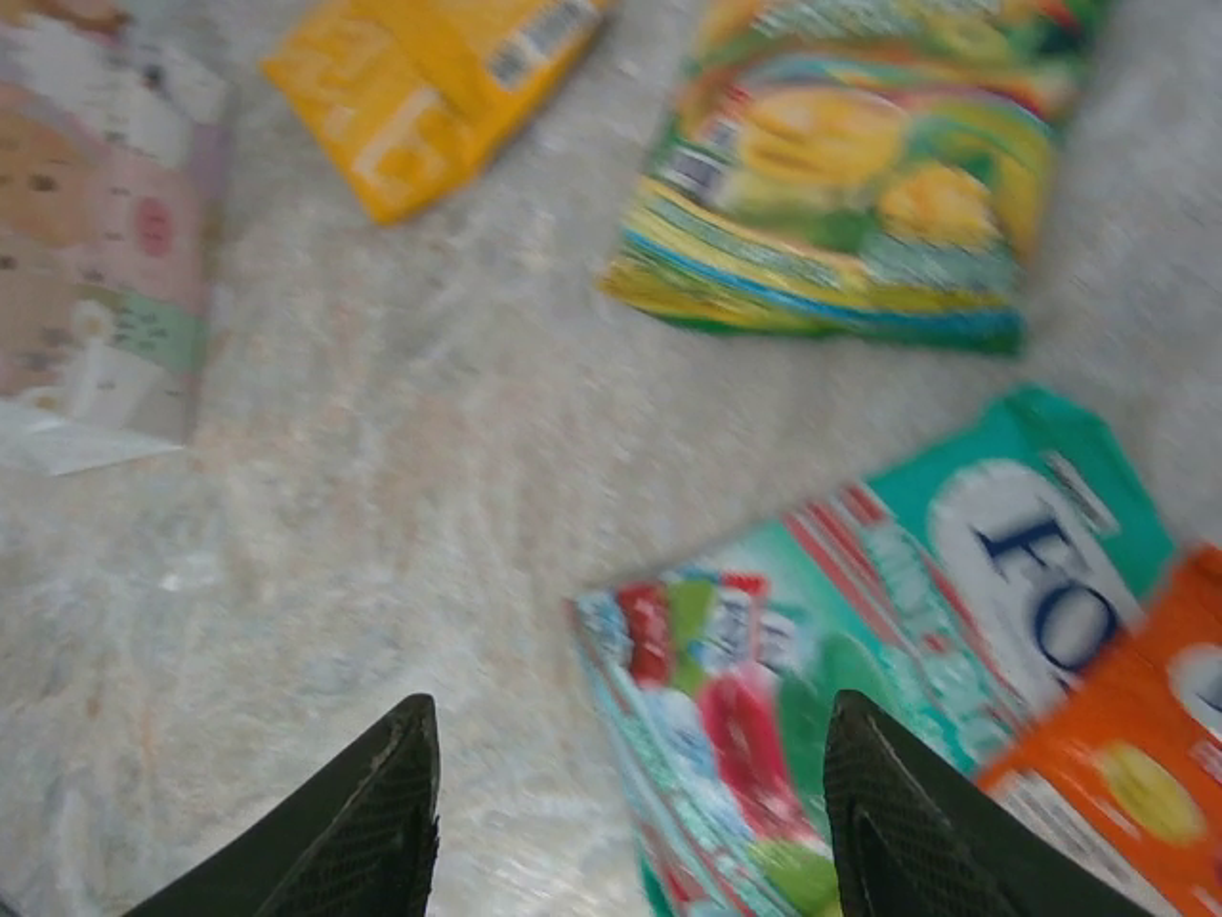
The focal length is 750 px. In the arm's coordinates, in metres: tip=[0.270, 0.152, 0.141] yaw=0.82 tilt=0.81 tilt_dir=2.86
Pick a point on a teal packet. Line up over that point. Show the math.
Teal packet: at (860, 631)
Spot straight below the gripper: (811, 692)
Gap right in the picture ≈ 0.013 m
Gap up in the picture ≈ 0.014 m
Picture right, in the arm's axes = (cos(yaw), sin(yaw)) = (cos(0.82), sin(0.82)) = (0.682, 0.731)
Picture up, in the arm's axes = (-sin(yaw), cos(yaw)) = (-0.731, 0.682)
Move = gap right × picture right + gap up × picture up = 0.013 × (0.682, 0.731) + 0.014 × (-0.731, 0.682) = (-0.001, 0.019) m
New position = tip + move = (0.270, 0.152) + (-0.001, 0.019) = (0.269, 0.171) m
Length of the move = √((-0.001)² + 0.019²) = 0.019 m
Lined up before moving (within 0.02 m)? 0.019 < 0.02, so yes
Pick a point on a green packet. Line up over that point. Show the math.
Green packet: at (860, 172)
Spot straight below the gripper: (811, 692)
Gap right in the picture ≈ 0.022 m
Gap up in the picture ≈ 0.139 m
Picture right, in the arm's axes = (cos(yaw), sin(yaw)) = (cos(0.82), sin(0.82)) = (0.682, 0.731)
Picture up, in the arm's axes = (-sin(yaw), cos(yaw)) = (-0.731, 0.682)
Move = gap right × picture right + gap up × picture up = 0.022 × (0.682, 0.731) + 0.139 × (-0.731, 0.682) = (-0.087, 0.111) m
New position = tip + move = (0.270, 0.152) + (-0.087, 0.111) = (0.183, 0.263) m
Length of the move = √((-0.087)² + 0.111²) = 0.141 m
Lined up before moving (within 0.02 m)? 0.141 ≥ 0.02, so no
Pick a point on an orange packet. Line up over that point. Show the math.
Orange packet: at (1127, 765)
Spot straight below the gripper: (811, 692)
Gap right in the picture ≈ 0.063 m
Gap up in the picture ≈ -0.012 m
Picture right, in the arm's axes = (cos(yaw), sin(yaw)) = (cos(0.82), sin(0.82)) = (0.682, 0.731)
Picture up, in the arm's axes = (-sin(yaw), cos(yaw)) = (-0.731, 0.682)
Move = gap right × picture right + gap up × picture up = 0.063 × (0.682, 0.731) + (-0.012) × (-0.731, 0.682) = (0.052, 0.038) m
New position = tip + move = (0.270, 0.152) + (0.052, 0.038) = (0.322, 0.190) m
Length of the move = √(0.052² + 0.038²) = 0.064 m
Lined up before moving (within 0.02 m)? 0.064 ≥ 0.02, so no
